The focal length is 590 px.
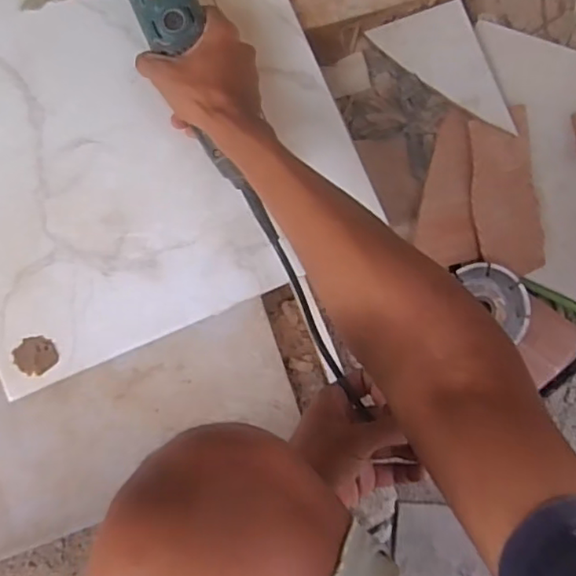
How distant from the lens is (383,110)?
651 mm

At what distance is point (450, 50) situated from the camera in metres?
0.652

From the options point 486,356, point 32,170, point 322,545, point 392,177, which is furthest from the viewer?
point 392,177

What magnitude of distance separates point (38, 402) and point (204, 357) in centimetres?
16.2

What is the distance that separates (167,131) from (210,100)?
107mm

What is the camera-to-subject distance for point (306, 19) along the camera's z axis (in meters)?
0.614

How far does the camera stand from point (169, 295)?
566 millimetres

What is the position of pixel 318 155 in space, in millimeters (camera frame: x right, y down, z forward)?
(29, -131, 569)

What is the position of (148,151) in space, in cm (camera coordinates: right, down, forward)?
(-13.8, -13.5, 56.5)

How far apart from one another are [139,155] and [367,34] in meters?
0.306

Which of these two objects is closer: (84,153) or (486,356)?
(486,356)

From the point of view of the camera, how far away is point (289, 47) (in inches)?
22.98

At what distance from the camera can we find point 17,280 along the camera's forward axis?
0.554 m

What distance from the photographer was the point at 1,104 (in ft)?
1.816

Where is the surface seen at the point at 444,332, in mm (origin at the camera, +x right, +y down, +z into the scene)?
(91, 25, 351)

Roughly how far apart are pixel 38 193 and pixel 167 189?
0.124 m

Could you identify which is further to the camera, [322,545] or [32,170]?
[32,170]

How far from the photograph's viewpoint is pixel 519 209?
63.1cm

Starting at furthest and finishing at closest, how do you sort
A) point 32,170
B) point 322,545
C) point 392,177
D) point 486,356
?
point 392,177, point 32,170, point 486,356, point 322,545

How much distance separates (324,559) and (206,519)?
53 millimetres

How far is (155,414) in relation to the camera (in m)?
0.582

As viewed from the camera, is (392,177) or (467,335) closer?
(467,335)

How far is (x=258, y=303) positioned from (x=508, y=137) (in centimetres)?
32.4
